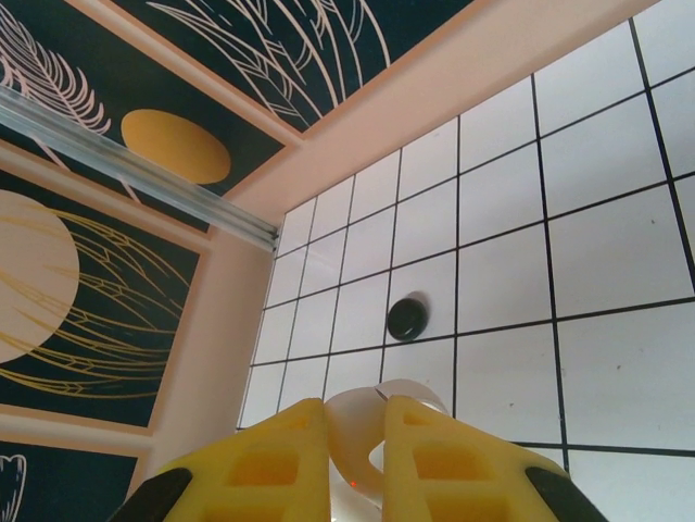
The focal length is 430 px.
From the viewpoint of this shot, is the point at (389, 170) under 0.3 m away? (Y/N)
N
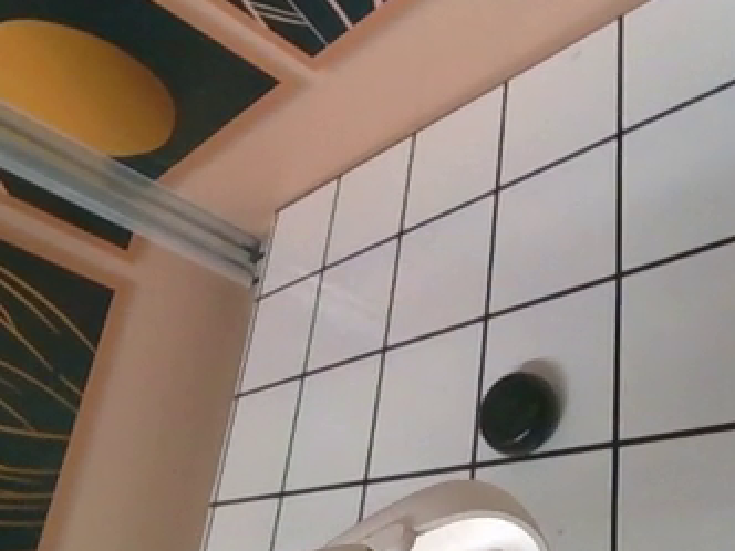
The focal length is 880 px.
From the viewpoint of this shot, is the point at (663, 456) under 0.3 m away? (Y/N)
N
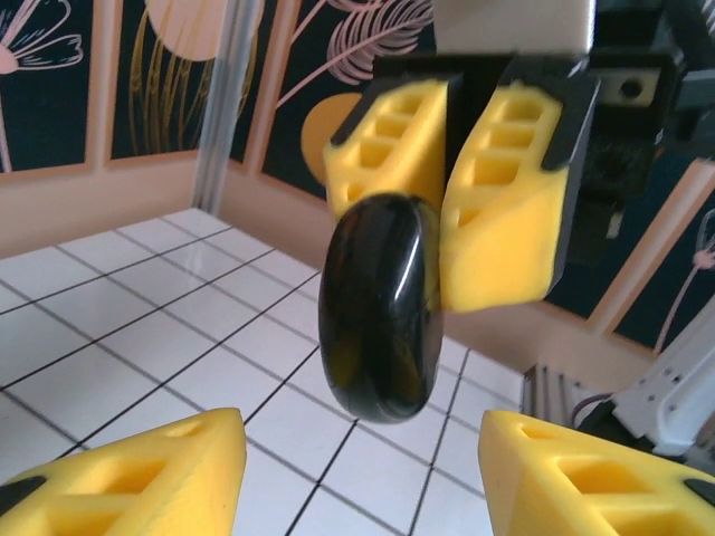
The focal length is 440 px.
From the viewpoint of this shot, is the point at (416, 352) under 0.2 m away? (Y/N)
Y
